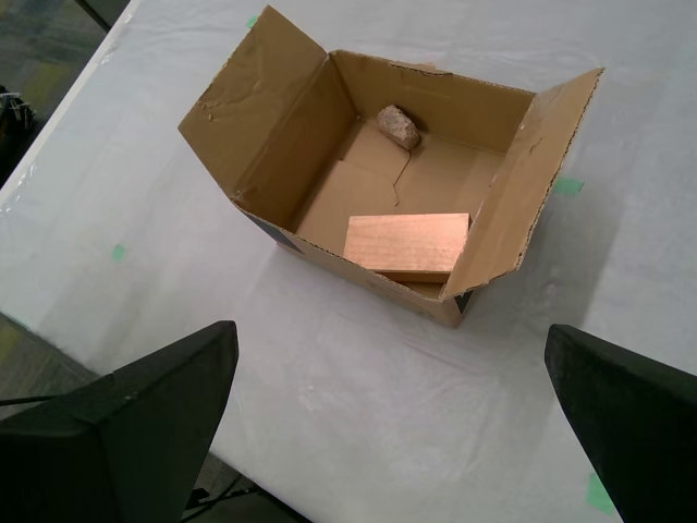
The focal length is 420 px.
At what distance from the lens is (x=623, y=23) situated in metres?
0.477

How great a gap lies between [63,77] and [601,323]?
3148 mm

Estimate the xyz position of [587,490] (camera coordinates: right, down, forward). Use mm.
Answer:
(189, 186, 338)

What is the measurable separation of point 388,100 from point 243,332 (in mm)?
319

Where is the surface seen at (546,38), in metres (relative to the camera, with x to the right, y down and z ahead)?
(0.231, -0.275, 0.504)

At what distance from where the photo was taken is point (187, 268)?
54.9 cm

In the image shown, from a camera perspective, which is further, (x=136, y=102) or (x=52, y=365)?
(x=52, y=365)

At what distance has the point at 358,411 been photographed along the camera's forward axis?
1.368 ft

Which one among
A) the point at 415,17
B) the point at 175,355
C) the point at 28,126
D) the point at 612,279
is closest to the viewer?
the point at 175,355

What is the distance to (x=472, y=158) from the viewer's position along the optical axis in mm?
472

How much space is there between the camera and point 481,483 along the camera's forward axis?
14.29 inches

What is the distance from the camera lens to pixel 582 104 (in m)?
0.282

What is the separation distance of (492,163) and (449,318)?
192 mm

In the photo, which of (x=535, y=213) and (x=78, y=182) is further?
(x=78, y=182)

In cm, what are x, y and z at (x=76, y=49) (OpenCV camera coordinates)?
(-174.9, -134.1, 257.7)

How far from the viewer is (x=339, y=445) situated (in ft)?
1.350

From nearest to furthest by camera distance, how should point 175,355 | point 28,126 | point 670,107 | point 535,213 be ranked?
point 175,355 < point 535,213 < point 670,107 < point 28,126

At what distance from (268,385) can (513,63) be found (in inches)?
18.76

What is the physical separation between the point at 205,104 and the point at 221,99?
0.017m

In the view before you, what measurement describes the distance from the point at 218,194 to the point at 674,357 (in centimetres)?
54.3

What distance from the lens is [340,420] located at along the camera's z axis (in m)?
0.420

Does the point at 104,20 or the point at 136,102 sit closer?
the point at 136,102

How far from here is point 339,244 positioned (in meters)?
0.486
